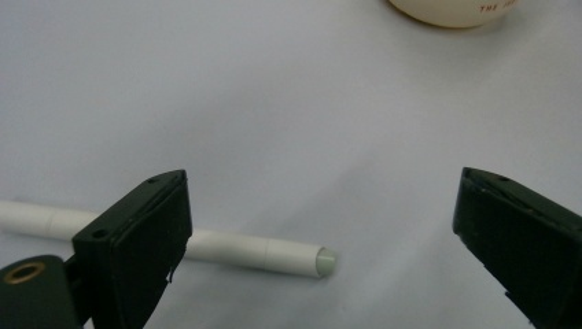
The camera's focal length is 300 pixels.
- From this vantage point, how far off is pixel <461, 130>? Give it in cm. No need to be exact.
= 17
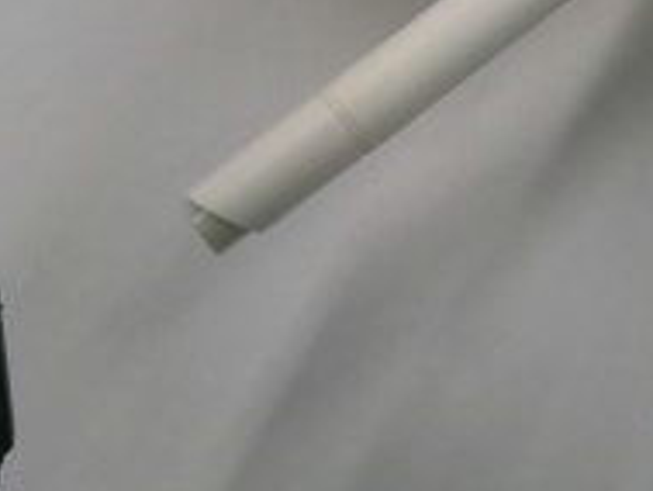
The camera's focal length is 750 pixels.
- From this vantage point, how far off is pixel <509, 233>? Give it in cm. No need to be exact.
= 16
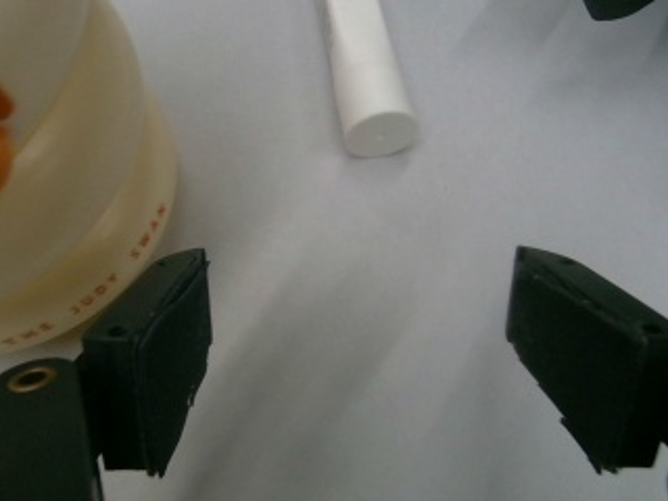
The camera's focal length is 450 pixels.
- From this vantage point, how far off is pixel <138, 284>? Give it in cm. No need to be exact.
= 8
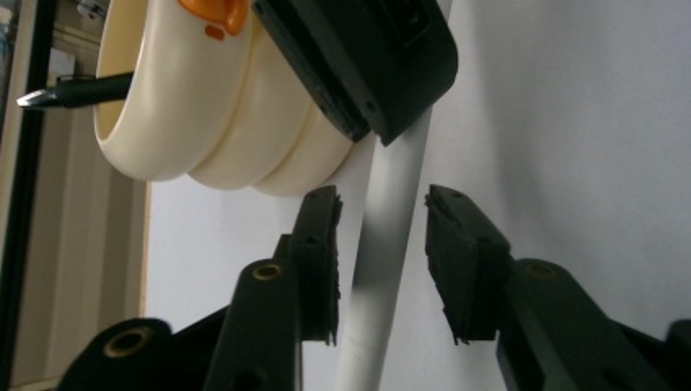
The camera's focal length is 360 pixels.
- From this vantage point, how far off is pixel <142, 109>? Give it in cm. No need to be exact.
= 12
